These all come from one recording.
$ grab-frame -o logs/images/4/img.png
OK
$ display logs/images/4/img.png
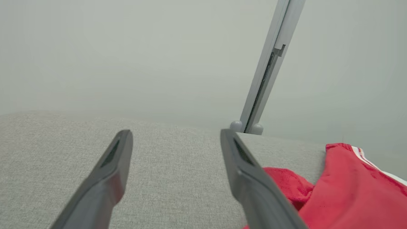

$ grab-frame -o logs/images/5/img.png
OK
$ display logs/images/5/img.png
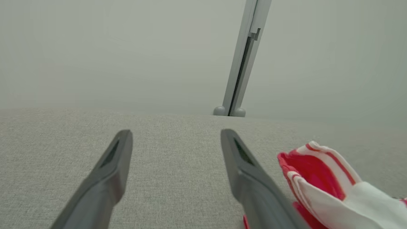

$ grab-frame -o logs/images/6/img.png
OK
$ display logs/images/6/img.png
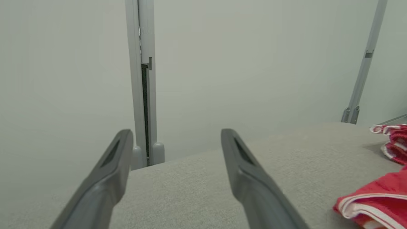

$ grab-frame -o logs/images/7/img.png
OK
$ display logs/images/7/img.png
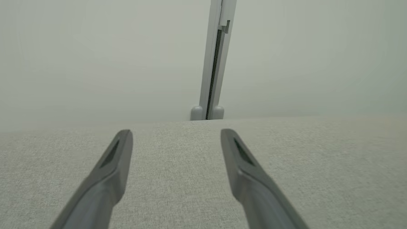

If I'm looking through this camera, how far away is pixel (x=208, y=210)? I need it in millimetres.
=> 222 millimeters
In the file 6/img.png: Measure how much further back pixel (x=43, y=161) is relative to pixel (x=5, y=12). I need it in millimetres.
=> 125 millimeters
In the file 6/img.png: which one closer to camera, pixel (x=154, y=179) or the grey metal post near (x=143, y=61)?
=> Pixel (x=154, y=179)
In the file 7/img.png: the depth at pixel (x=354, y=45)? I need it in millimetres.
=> 777 millimeters
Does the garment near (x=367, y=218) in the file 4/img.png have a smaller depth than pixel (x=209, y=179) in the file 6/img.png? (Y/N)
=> Y
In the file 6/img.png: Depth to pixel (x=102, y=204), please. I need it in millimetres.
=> 66 millimeters
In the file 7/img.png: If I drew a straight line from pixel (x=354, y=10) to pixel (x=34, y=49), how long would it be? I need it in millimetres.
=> 939 millimeters
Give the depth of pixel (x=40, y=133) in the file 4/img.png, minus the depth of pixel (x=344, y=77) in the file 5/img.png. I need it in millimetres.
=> -498 millimeters
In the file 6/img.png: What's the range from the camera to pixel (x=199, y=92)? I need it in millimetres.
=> 712 millimeters
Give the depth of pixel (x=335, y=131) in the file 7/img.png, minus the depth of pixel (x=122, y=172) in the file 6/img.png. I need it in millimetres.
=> 342 millimeters
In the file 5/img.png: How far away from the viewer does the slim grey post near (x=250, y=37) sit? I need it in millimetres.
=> 713 millimeters
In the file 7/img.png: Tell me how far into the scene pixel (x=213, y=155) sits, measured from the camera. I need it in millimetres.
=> 306 millimeters
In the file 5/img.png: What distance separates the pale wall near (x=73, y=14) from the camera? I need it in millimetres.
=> 588 millimeters
